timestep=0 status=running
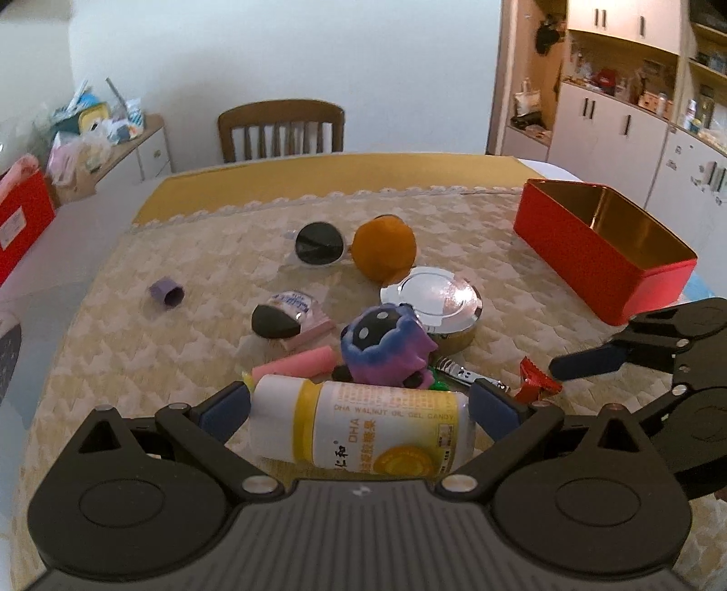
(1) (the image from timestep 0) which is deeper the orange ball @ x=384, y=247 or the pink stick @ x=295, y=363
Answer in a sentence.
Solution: The orange ball lies farther out.
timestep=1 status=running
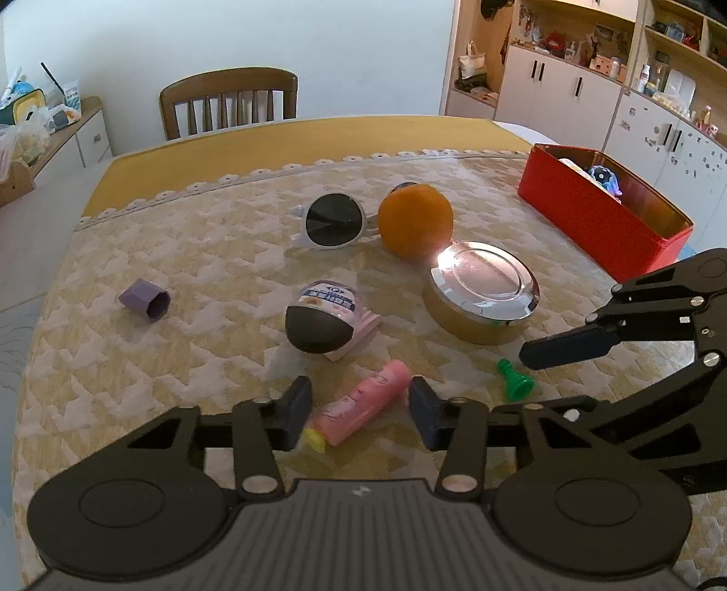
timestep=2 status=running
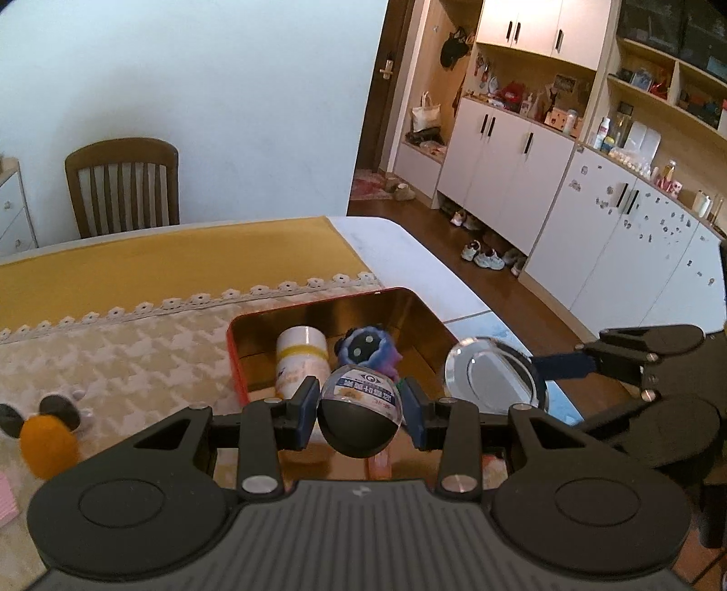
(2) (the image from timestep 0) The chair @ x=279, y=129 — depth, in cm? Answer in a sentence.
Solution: I'd estimate 105.7cm.
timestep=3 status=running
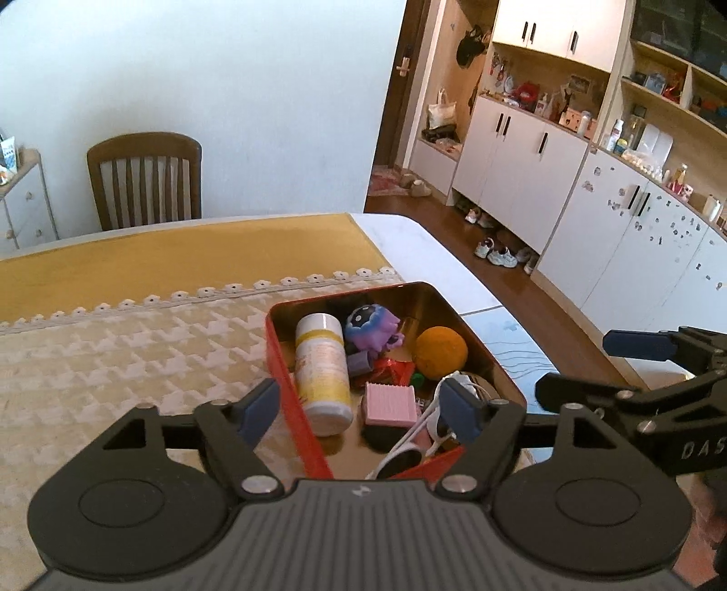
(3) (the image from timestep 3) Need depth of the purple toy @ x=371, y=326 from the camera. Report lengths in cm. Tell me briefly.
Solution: 31.5cm or so.
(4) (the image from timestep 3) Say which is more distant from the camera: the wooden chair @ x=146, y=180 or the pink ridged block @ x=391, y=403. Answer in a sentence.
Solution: The wooden chair is more distant.
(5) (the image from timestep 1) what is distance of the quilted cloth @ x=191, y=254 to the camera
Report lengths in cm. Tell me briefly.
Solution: Depth: 23.4cm.
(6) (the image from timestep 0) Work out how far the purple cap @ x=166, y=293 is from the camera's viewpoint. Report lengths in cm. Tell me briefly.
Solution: Looks like 25.0cm.
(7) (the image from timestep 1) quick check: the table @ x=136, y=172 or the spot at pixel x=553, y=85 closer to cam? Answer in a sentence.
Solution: Pretty sure it's the table @ x=136, y=172.
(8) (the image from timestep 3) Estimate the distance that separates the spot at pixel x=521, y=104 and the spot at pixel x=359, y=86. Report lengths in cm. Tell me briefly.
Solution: Just about 163.3cm.
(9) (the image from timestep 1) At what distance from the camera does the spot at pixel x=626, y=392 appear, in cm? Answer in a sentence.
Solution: It's roughly 17.2cm from the lens.
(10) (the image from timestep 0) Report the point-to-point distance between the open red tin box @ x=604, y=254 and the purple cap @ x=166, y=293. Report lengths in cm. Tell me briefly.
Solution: 37.8cm or so.
